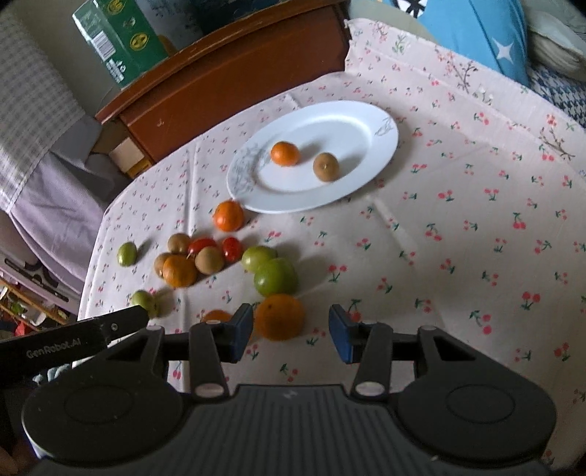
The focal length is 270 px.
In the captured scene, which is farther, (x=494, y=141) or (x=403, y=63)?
(x=403, y=63)

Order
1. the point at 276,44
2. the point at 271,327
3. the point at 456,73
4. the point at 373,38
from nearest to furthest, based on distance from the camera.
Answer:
the point at 271,327, the point at 456,73, the point at 373,38, the point at 276,44

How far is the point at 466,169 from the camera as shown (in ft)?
0.668

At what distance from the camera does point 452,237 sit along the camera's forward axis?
0.581ft

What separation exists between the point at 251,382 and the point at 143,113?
0.468 metres

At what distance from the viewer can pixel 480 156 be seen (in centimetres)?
20.5

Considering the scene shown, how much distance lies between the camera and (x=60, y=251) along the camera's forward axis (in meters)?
0.544

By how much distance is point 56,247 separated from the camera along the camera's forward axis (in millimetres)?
532

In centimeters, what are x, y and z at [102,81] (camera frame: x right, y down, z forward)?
(-60.9, -53.5, 60.9)

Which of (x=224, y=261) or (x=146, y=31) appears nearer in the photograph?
(x=224, y=261)

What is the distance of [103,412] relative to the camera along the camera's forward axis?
0.040 meters

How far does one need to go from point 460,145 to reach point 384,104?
0.134 metres

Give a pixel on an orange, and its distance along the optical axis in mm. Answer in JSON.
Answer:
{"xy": [279, 316], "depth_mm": 169}

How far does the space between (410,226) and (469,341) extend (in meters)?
0.100

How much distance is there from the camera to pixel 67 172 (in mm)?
476

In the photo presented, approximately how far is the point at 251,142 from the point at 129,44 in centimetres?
28.4

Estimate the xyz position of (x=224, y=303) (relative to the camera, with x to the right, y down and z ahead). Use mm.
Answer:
(-55, 49, 226)

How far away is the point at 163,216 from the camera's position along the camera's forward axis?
357 mm
